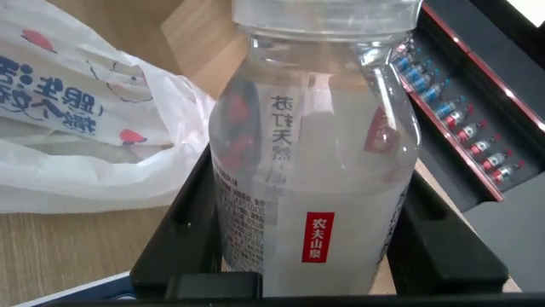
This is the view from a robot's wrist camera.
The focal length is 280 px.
distance camera the bag at (76, 137)
Measure in centimeters.
Answer: 27.6
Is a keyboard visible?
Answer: no
Give me the depth of pixel (174, 25). Measure in centimeters.
Answer: 64.0
